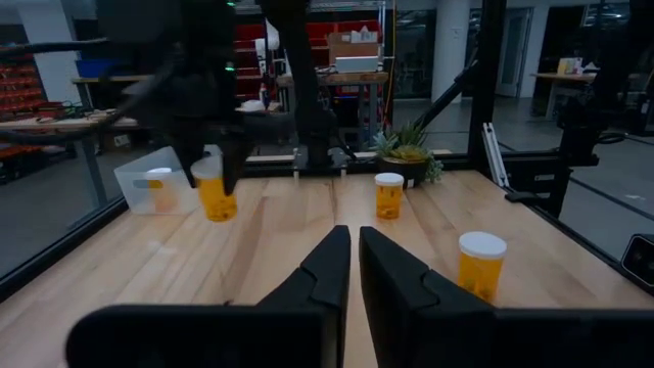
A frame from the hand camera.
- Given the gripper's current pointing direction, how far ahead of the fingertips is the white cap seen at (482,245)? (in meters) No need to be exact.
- 0.20 m
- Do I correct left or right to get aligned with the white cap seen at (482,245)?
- right
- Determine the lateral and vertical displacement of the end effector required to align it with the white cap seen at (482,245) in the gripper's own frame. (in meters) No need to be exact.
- right: 0.15 m, then down: 0.12 m
